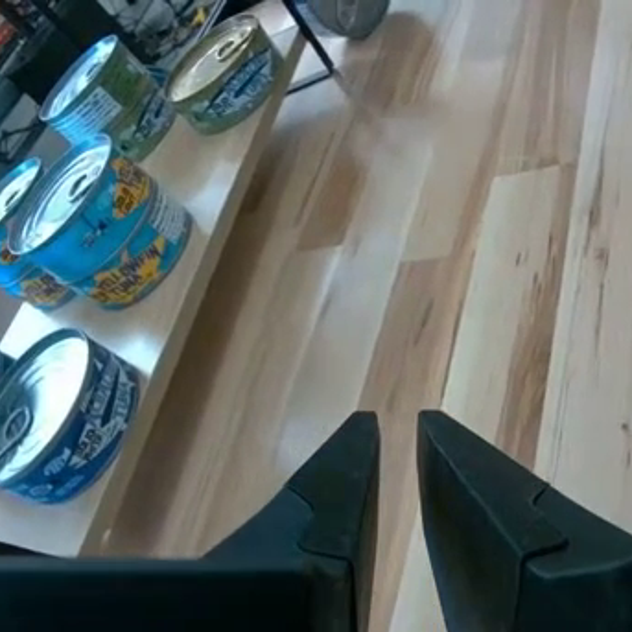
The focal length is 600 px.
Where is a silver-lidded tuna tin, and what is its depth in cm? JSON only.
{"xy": [46, 435], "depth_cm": 26.8}
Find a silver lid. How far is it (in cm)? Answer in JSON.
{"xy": [76, 174], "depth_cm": 34.4}
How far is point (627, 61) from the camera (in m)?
0.31
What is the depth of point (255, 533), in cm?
6.2
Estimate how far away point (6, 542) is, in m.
0.30
